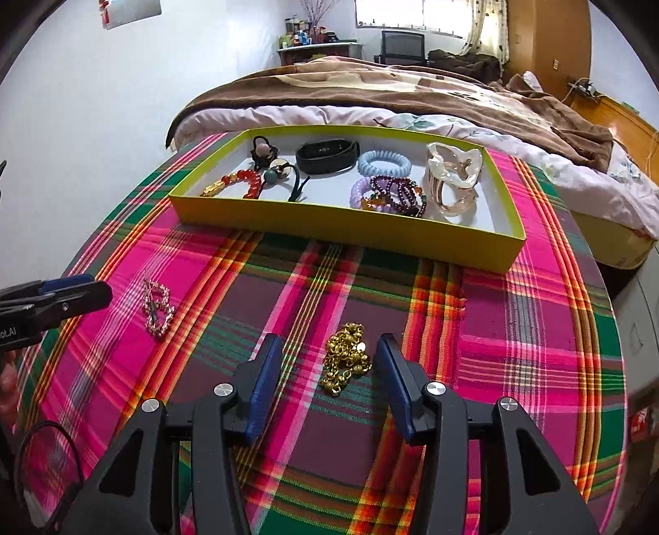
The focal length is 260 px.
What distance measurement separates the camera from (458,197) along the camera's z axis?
0.165 meters

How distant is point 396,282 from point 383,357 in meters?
0.059

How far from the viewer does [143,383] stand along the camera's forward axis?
0.115 metres

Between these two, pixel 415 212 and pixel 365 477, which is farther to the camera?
pixel 415 212

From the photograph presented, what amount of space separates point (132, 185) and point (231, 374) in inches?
58.72

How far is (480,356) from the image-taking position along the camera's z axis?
0.116 metres

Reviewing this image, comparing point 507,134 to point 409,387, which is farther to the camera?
point 507,134

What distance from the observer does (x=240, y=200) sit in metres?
0.166

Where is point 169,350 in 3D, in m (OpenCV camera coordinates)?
(-0.101, 0.051, 0.131)

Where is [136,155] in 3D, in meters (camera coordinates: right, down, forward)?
(-1.072, -0.640, 1.017)

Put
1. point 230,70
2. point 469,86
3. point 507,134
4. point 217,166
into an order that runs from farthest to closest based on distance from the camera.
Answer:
point 230,70 > point 469,86 > point 507,134 > point 217,166

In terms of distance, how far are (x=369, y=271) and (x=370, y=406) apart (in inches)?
3.24

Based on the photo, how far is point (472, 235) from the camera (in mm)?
133

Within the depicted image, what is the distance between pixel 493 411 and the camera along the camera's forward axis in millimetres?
63

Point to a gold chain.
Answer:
(346, 359)

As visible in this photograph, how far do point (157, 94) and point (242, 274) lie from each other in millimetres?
1616

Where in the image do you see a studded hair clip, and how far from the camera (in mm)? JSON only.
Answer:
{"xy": [157, 307], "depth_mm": 150}

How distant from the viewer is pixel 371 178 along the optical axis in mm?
213

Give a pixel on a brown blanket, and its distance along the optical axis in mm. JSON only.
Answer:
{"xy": [412, 90], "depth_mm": 735}

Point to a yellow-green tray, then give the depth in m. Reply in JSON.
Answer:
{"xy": [329, 231], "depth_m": 0.168}

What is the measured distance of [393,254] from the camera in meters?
0.167
